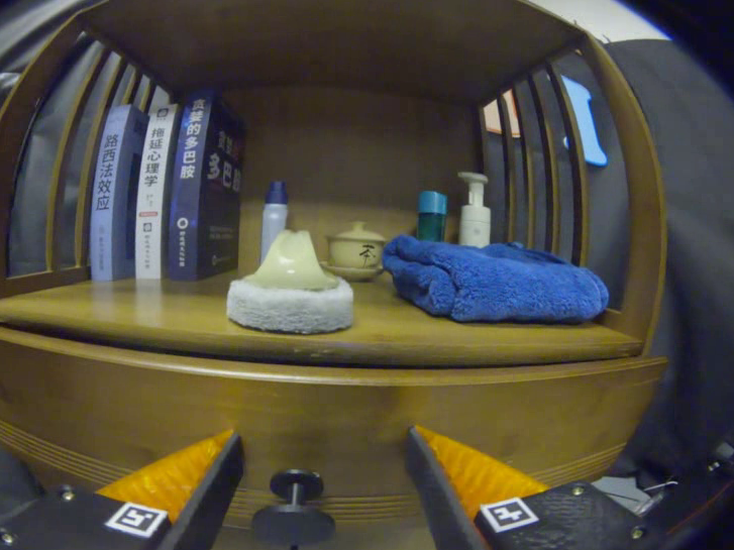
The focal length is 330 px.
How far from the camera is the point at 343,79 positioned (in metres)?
0.448

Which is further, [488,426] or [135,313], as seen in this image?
[135,313]

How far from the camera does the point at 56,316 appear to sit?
0.136 m

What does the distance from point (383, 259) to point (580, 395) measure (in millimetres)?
254

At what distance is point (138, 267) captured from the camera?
0.312m

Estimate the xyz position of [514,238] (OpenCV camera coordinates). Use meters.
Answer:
(0.208, -0.063, 0.432)

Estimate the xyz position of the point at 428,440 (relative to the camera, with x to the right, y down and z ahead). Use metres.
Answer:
(0.029, 0.081, 0.125)

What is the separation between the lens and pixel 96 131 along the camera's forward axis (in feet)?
0.819

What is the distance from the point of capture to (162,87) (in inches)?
15.26

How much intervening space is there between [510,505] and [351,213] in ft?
1.577

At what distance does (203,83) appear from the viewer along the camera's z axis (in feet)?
1.347

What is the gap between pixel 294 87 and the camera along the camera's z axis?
1.532ft

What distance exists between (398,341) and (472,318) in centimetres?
7.5

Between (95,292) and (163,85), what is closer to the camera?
(95,292)

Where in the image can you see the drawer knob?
[296,485]

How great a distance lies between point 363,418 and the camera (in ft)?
0.438

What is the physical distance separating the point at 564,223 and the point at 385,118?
1.117 ft

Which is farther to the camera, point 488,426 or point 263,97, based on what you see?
point 263,97
